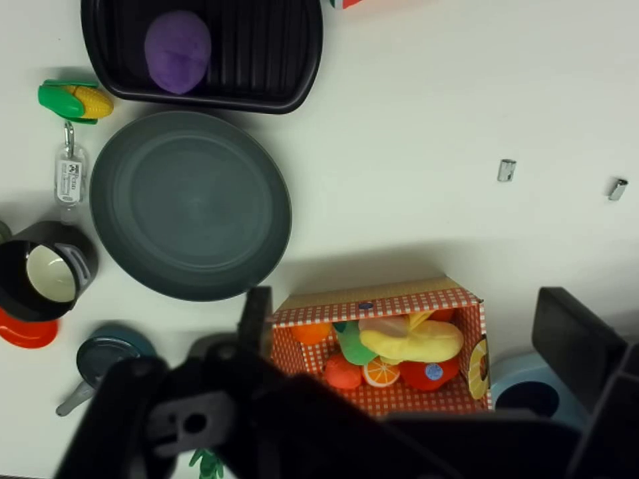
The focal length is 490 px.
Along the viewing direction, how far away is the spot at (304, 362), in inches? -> 27.5
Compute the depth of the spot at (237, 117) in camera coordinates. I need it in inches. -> 22.3
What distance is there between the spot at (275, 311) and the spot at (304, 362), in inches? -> 3.4
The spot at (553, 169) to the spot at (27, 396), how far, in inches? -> 33.2
